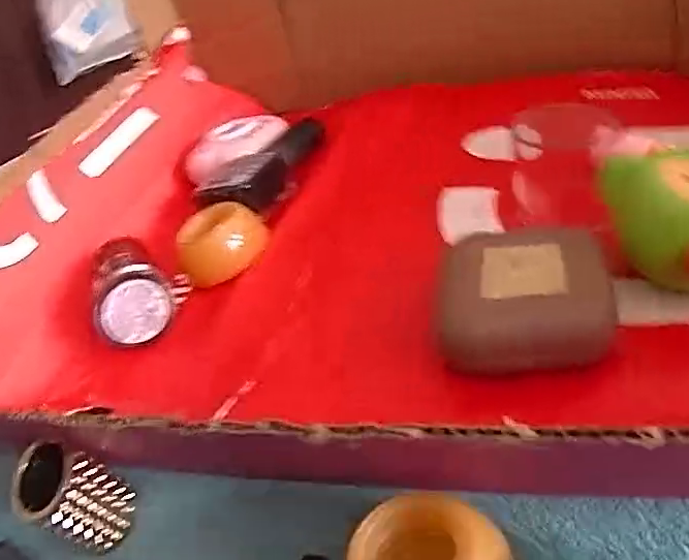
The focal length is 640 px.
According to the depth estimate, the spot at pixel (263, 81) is 378 mm from the camera.
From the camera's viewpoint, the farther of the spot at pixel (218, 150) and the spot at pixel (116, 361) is the spot at pixel (218, 150).
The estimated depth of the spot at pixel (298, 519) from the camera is 153 mm.
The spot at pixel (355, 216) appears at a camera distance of 251 mm.
